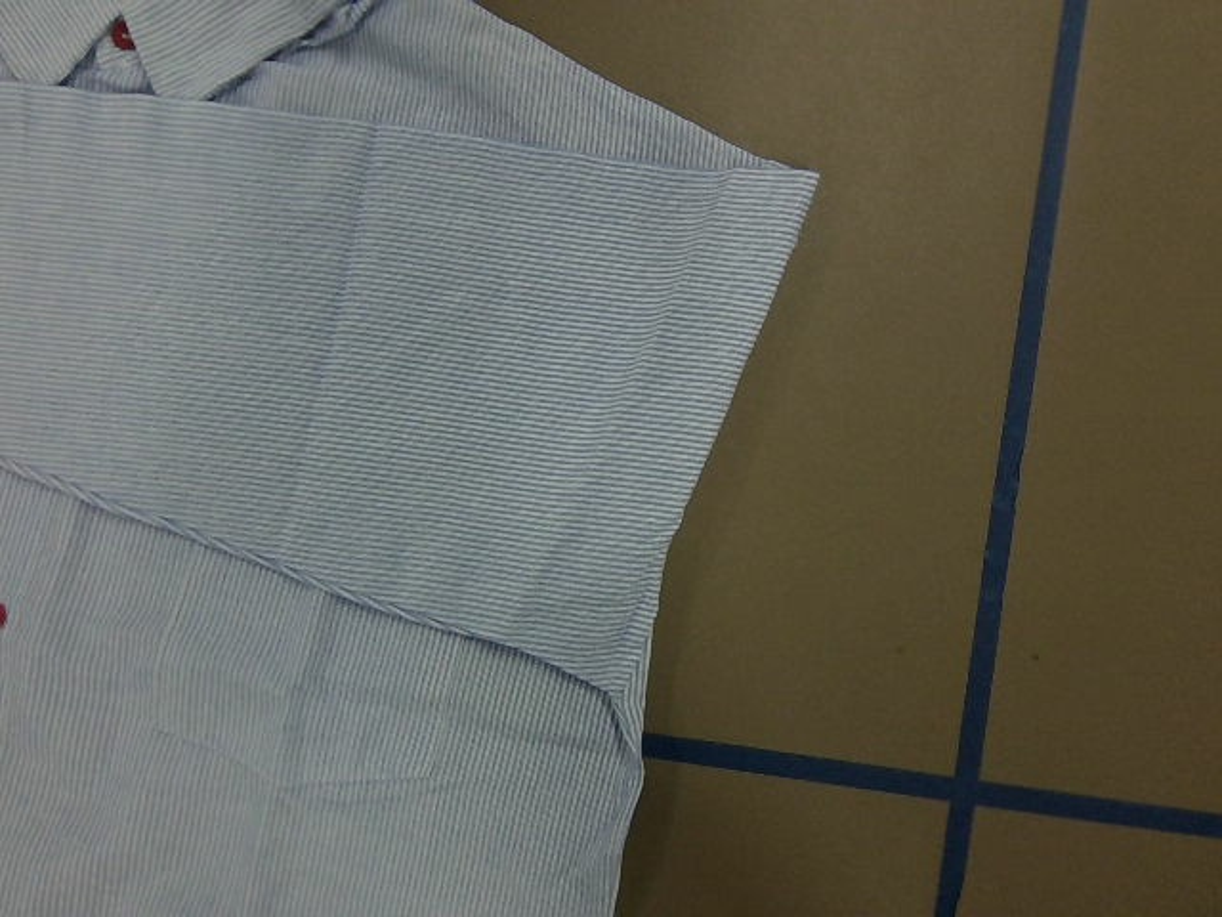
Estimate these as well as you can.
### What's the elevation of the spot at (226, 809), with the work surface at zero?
0.0 cm.

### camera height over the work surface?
35.6 cm.

